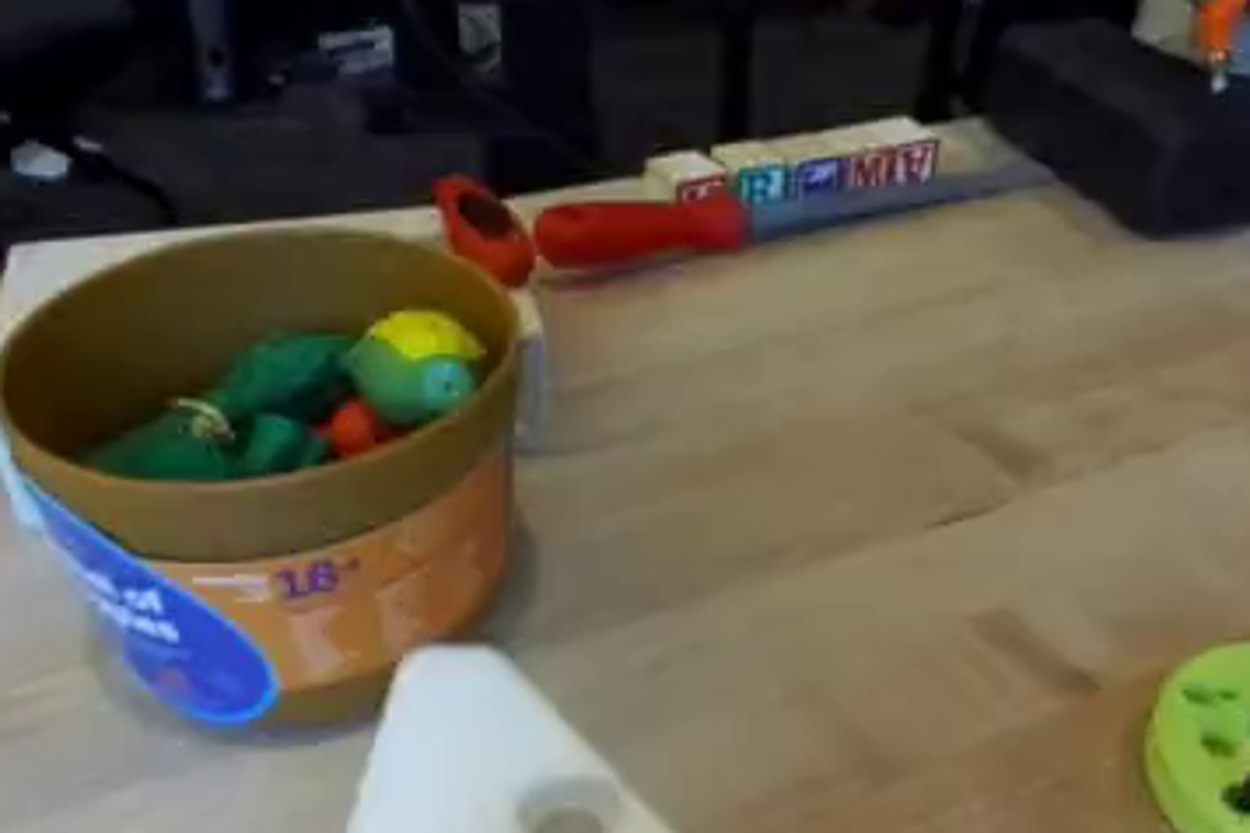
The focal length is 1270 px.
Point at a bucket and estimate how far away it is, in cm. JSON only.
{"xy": [267, 582], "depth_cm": 32.4}
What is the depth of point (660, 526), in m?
0.456
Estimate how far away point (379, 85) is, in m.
3.144
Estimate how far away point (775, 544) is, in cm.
45.1
